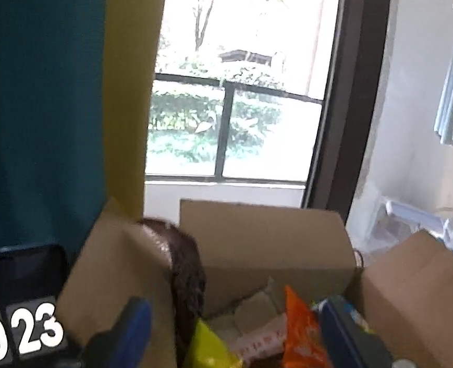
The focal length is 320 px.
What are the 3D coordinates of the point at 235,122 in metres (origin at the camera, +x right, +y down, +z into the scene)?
(0.059, -0.399, 2.025)

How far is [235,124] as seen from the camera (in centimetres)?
203.1

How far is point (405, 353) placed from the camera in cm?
29.5

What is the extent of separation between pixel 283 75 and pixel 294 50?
0.20 metres

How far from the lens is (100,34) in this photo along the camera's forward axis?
0.750ft

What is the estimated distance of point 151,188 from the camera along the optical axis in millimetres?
1890

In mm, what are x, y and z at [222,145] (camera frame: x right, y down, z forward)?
(-27, -250, 2035)

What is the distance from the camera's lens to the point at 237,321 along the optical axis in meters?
0.38

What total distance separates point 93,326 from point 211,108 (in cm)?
185.5

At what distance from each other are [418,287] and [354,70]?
0.35 m

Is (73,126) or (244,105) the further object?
(244,105)

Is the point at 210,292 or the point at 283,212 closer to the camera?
the point at 210,292

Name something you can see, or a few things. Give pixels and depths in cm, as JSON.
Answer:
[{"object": "dark bag", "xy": [186, 273], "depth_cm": 30.6}, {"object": "orange packet", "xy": [305, 340], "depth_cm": 28.4}]

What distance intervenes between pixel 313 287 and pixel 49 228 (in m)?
0.35

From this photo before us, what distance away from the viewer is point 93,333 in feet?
0.55

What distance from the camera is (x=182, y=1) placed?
164.1cm

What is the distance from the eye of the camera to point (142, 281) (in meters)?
0.27

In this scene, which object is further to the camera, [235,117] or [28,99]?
[235,117]
